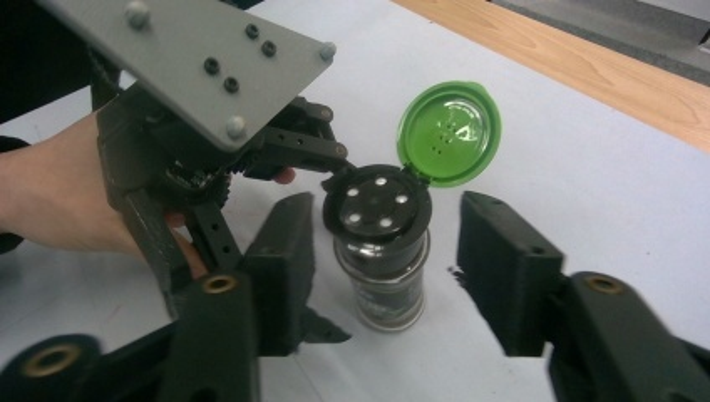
From the jar, is the green lid down or up in the frame? Format: JSON
Answer:
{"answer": "up"}
Quick check: is the green lid more than 2 cm wide? Format: JSON
Answer:
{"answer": true}
